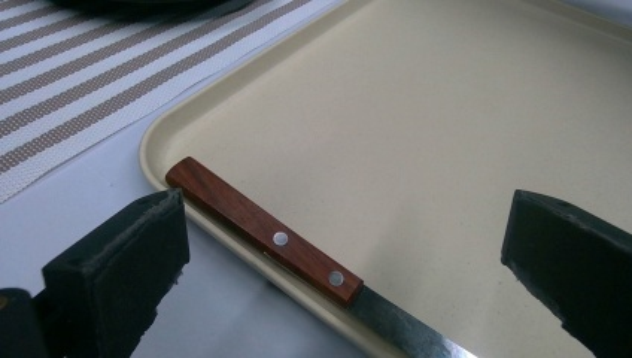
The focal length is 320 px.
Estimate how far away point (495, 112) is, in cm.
22.0
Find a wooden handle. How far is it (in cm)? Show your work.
Location: (212, 194)
Endpoints: (173, 167), (354, 297)
Span in the image = sqrt((354 - 173)^2 + (297 - 167)^2) = 223 px
Real span: about 9.7 cm
Distance from the camera = focal length * real span / span in the image = 320 * 9.7 / 223 = 13.9 cm
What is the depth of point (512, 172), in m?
0.19
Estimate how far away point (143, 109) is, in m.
0.18
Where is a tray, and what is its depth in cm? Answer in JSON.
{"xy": [428, 105], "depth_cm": 21.4}
